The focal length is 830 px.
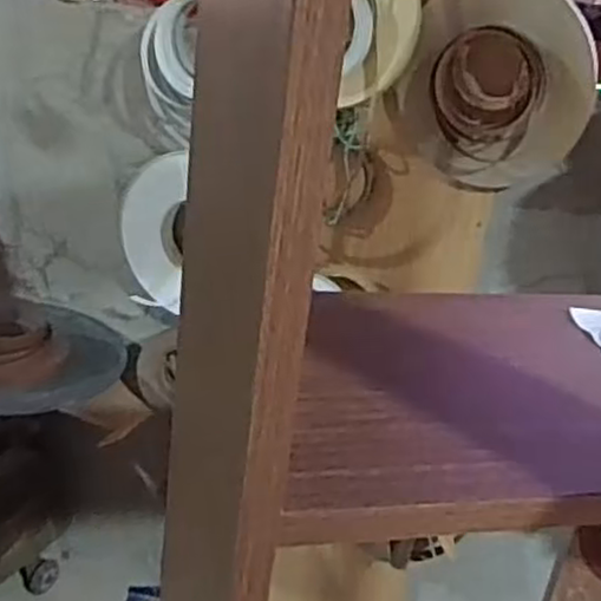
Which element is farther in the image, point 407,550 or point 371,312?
point 407,550

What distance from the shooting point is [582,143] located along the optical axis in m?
1.409

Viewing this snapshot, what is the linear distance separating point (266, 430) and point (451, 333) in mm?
267

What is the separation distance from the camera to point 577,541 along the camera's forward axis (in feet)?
5.432

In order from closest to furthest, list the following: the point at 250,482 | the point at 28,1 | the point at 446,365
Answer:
the point at 250,482 → the point at 446,365 → the point at 28,1

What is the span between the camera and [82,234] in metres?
1.926

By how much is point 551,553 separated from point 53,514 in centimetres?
117.3

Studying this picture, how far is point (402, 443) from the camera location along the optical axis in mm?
442

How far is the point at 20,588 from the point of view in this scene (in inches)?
80.58

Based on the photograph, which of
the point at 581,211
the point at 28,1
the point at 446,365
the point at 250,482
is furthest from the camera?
the point at 28,1

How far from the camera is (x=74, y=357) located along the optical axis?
1756 millimetres

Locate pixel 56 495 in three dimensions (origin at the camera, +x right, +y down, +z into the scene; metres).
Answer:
(-0.592, 0.472, 2.004)

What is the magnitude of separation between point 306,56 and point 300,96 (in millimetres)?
14

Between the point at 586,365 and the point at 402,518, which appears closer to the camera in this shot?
the point at 402,518

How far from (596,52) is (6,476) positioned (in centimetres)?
149.6

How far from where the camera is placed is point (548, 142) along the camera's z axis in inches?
55.80

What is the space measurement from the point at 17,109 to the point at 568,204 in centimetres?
122.1

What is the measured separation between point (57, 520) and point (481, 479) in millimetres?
1793

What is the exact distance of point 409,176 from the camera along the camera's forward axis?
1.547 m

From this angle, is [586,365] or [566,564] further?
[566,564]

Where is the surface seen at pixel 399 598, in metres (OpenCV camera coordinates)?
(0.229, 0.687, 1.883)

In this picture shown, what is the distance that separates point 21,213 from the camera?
195.7 centimetres

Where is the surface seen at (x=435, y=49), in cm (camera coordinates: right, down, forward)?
(22.9, -42.8, 141.2)
